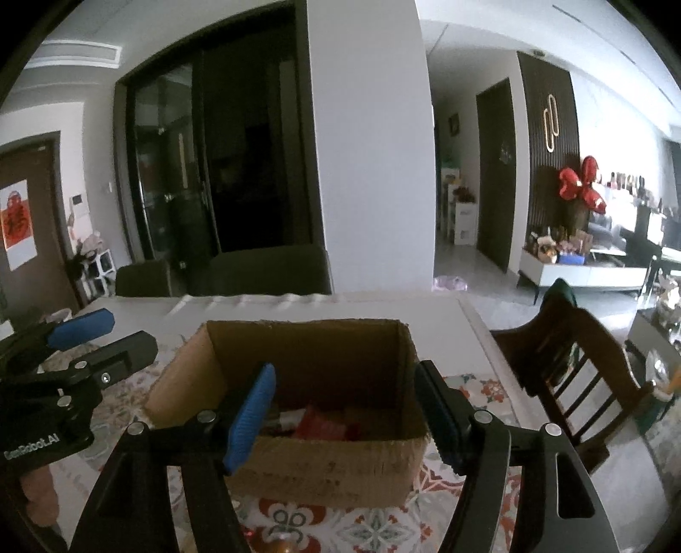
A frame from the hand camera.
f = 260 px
With the spot at pixel [393, 417] set to zero depth, the spot at pixel [347, 143] sits at 849 mm.
Comparing the red packet at [321, 428] with the box at [324, 468], the nearer to the camera is the box.
Measured from the camera, the closer of the spot at pixel [292, 293] and the spot at pixel [399, 275] is the spot at pixel [292, 293].
By my estimate, the spot at pixel [171, 207] is 1483 mm from the camera.
